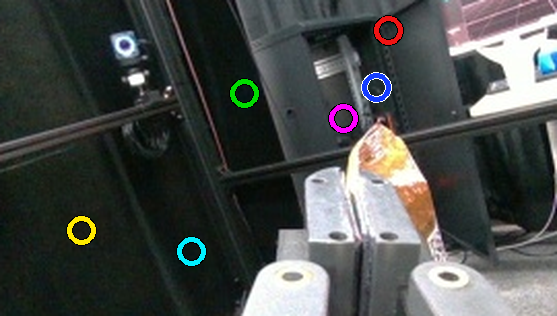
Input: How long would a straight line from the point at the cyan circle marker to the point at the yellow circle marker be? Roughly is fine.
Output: around 0.4 metres
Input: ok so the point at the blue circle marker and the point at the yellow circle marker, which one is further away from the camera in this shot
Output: the point at the blue circle marker
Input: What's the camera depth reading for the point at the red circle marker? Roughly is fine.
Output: around 1.9 metres
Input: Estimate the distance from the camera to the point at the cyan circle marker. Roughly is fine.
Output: around 1.5 metres
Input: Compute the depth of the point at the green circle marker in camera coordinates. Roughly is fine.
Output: around 1.5 metres
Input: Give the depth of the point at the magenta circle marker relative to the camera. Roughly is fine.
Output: around 2.1 metres
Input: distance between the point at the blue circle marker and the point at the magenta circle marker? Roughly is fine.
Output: around 0.2 metres
